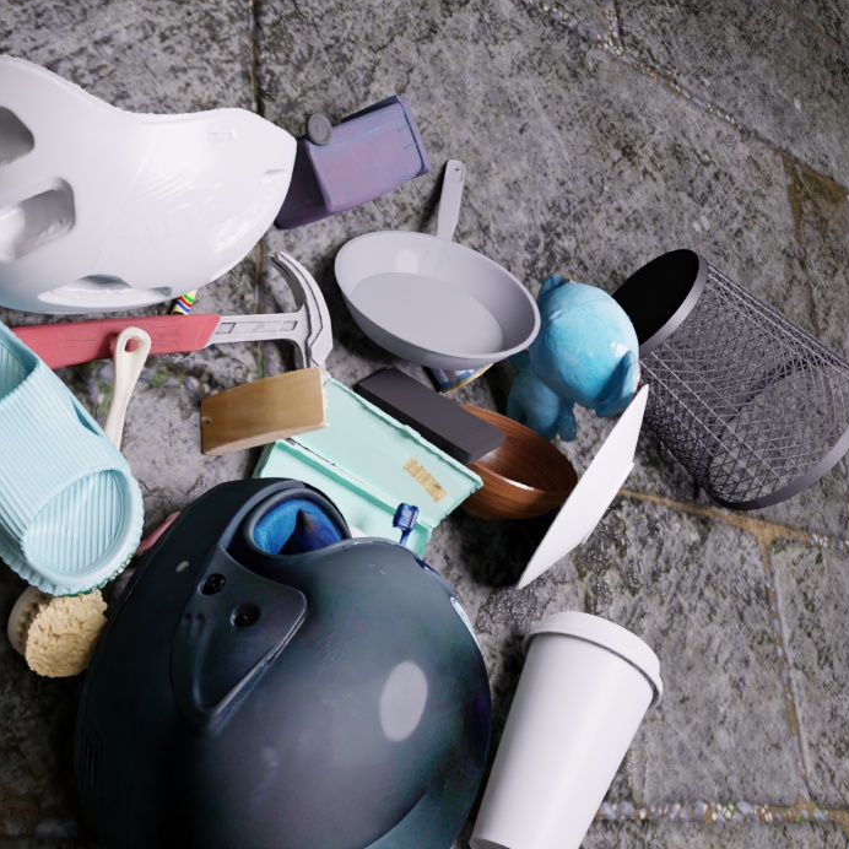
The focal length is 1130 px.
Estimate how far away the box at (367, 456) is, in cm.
97.5
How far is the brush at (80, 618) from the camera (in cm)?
80.9
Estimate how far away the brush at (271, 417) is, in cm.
91.7
